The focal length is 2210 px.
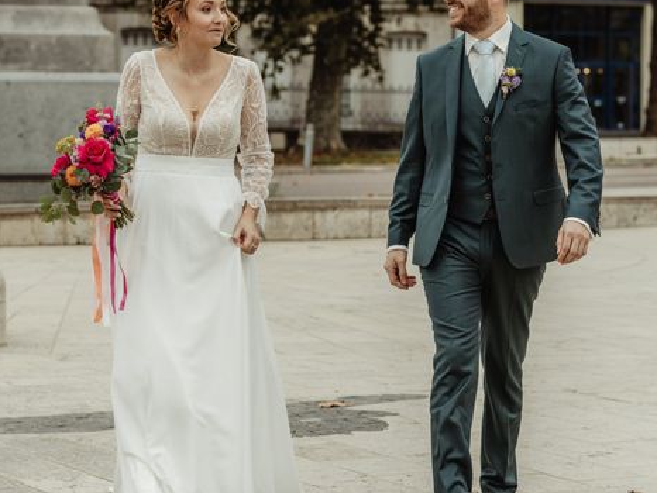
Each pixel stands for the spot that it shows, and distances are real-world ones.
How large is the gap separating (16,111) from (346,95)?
121ft

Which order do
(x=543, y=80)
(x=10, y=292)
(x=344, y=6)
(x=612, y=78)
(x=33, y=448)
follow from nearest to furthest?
(x=543, y=80) < (x=33, y=448) < (x=10, y=292) < (x=344, y=6) < (x=612, y=78)

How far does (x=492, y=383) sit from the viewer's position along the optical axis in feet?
24.2

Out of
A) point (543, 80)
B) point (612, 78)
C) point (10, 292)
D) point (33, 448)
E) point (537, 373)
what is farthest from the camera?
point (612, 78)

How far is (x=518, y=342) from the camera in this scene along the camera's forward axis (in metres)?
7.34

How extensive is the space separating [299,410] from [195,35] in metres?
3.30

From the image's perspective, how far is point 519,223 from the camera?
7.12 m

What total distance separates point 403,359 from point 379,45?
35.2 m

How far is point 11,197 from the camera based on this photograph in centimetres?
2037

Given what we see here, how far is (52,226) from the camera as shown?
20.2 meters

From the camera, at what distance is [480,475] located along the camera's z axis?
7.67m

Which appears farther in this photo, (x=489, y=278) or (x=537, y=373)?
(x=537, y=373)

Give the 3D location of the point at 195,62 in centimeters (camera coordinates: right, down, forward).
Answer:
(-45, -62, 748)

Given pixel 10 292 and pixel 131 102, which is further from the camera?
pixel 10 292

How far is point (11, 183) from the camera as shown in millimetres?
20326

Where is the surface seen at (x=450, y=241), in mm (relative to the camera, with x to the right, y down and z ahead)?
(395, -16, 7156)

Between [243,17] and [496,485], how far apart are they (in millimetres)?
37936

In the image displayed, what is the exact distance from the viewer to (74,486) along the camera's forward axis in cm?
815

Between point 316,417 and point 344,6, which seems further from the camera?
point 344,6

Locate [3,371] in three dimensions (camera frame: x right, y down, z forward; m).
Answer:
(-1.75, 0.67, 11.91)

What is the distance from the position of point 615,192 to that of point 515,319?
20518 millimetres

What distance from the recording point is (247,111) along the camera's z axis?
300 inches

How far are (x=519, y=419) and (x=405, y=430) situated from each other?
2.25 metres
